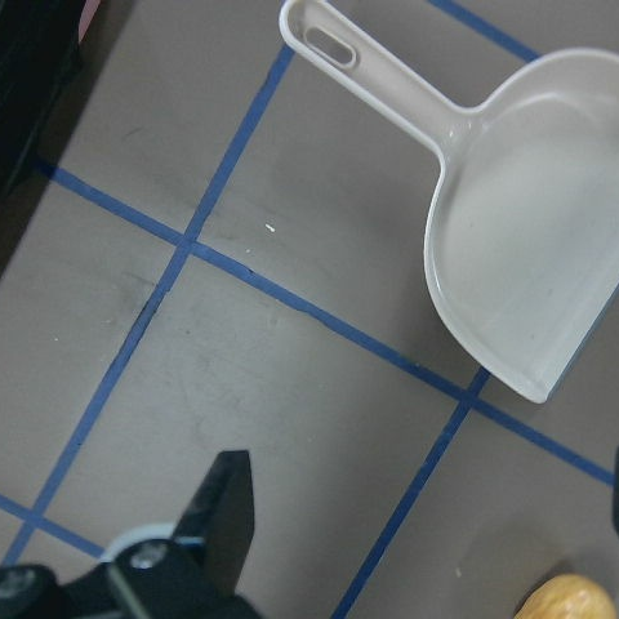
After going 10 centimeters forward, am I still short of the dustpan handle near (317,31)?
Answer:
Yep
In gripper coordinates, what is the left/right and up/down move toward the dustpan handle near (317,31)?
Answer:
Left 0.063 meters, then up 0.165 meters
